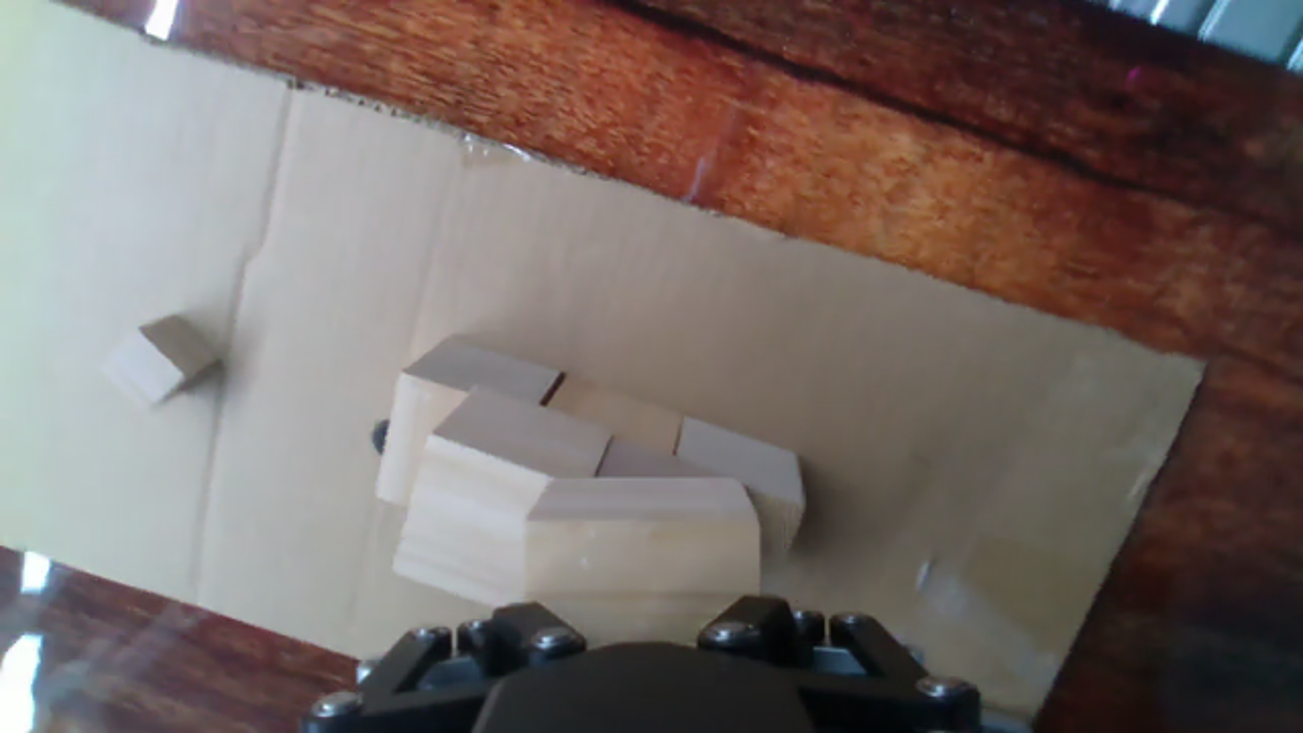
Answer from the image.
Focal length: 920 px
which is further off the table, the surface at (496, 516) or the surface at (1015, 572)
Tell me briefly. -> It's the surface at (496, 516).
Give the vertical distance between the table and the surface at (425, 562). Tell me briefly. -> It's 12.6 centimetres up.
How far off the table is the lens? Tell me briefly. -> It's 42.3 centimetres up.
